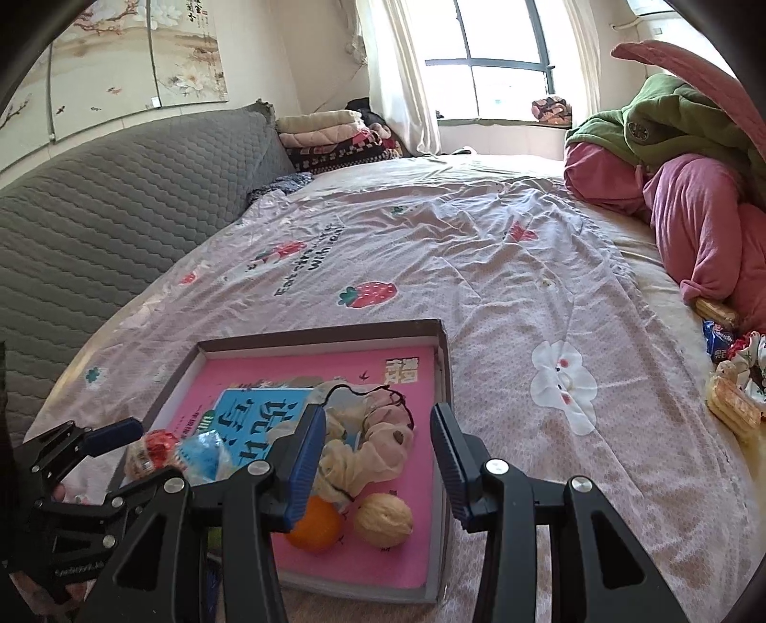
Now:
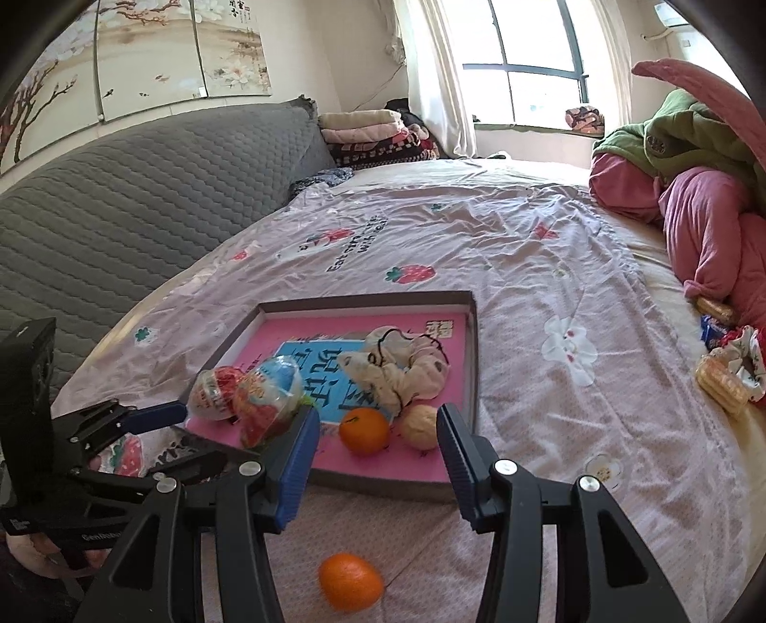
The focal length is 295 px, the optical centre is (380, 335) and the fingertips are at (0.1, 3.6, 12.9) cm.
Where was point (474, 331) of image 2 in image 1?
[445, 372]
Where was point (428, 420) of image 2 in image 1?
[387, 518]
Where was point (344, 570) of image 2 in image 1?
out of view
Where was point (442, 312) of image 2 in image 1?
[404, 346]
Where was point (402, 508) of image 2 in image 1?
[366, 610]
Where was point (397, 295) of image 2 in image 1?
[350, 328]
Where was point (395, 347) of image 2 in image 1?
[344, 406]
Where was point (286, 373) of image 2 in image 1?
[207, 455]
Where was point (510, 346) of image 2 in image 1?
[491, 388]
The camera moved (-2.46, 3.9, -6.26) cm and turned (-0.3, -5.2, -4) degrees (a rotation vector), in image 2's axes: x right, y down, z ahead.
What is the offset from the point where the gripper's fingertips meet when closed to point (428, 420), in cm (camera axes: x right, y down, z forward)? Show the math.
Match in image 1: (387, 518)
Lens distortion: too large to triangulate
Depth by eye ≈ 20.1 cm
Right of the camera ≈ 3.4 cm
Down from the camera ≈ 6.0 cm
From the fingertips = (right, down, depth) − fingertips = (3.4, 6.0, 20.1) − (0.1, 3.6, 12.9) = (3.3, 2.4, 7.2) cm
Is that point where the fingertips would close? no
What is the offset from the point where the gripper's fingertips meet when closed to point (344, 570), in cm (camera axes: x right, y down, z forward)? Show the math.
Match in image 1: out of view, so can't triangulate
Depth by eye ≈ 12.5 cm
Right of the camera ≈ -2.0 cm
Down from the camera ≈ 13.1 cm
From the fingertips = (right, down, depth) − fingertips = (-2.0, 13.1, 12.5) − (0.1, 3.6, 12.9) = (-2.1, 9.5, -0.4) cm
Is that point where the fingertips would close? no
